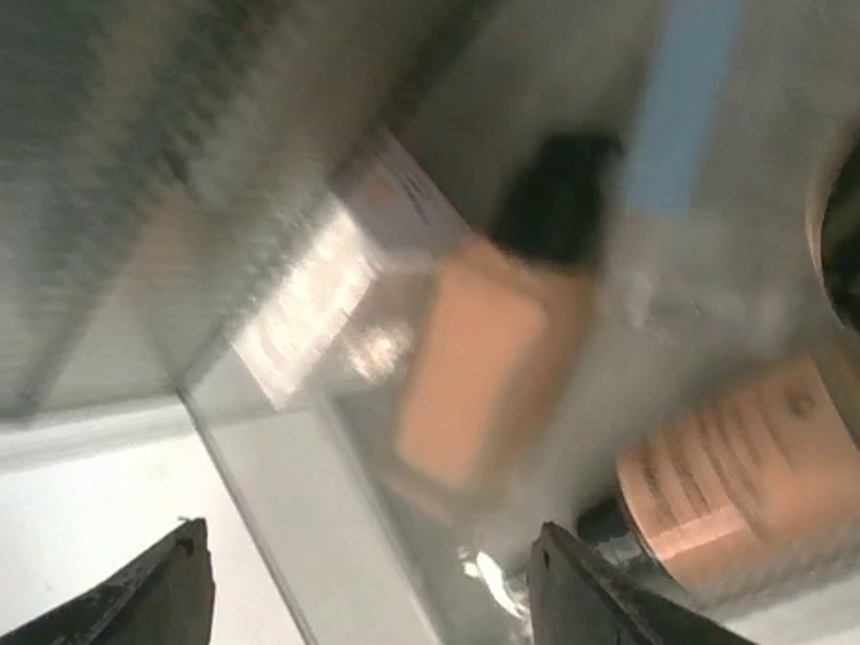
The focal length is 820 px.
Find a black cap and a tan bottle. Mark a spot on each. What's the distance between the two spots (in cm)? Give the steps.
Black cap: at (553, 206), depth ≈ 19.0 cm
Tan bottle: at (515, 287), depth ≈ 18.4 cm
Gap in the image plane ≈ 2.2 cm
Depth gap = 19.0 - 18.4 = 0.6 cm
Straight-line distance = √(gap in the image plane² + depth gap²) = √(2.2² + 0.6²) = 2.3 cm
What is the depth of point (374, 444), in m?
0.27
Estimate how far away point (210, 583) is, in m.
0.14
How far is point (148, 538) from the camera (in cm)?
34.9
